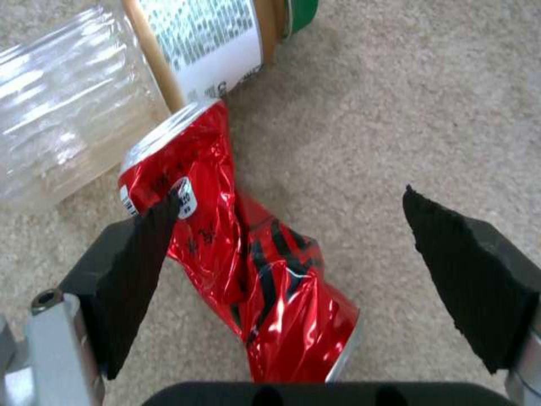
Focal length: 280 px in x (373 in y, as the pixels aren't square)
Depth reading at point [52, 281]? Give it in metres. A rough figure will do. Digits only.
0.15
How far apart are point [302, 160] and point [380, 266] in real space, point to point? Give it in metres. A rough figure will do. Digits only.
0.06
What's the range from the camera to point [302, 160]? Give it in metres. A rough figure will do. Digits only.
0.16
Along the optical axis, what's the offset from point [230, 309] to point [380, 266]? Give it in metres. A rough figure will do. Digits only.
0.05
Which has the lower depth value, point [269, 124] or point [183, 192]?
point [183, 192]
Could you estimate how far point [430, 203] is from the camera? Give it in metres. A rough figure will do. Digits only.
0.11
